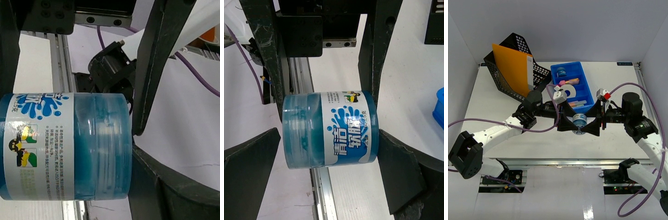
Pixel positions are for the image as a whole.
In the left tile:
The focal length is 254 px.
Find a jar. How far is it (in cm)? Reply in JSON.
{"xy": [65, 147], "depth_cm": 12.4}
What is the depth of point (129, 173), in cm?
12.8
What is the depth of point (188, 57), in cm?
80.7
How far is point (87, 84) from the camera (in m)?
0.556
